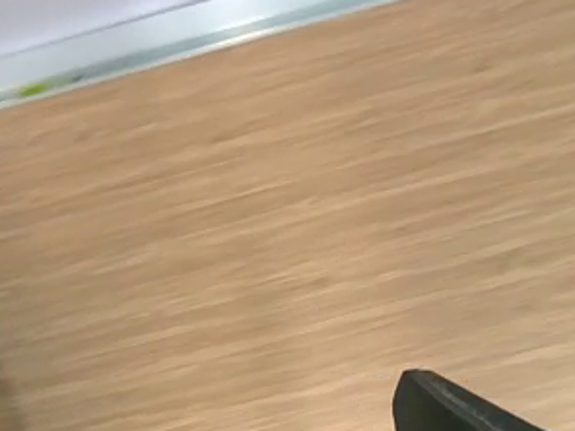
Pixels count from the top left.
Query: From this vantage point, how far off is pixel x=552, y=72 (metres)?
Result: Somewhere near 0.458 m.
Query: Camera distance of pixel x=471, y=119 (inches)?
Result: Pixel x=471, y=119 sits about 17.7 in away.
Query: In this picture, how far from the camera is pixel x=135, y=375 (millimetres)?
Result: It's 415 mm away.
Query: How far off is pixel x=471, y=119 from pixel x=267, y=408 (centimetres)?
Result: About 19.8 cm apart.
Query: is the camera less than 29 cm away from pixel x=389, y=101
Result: No
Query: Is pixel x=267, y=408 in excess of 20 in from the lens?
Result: No
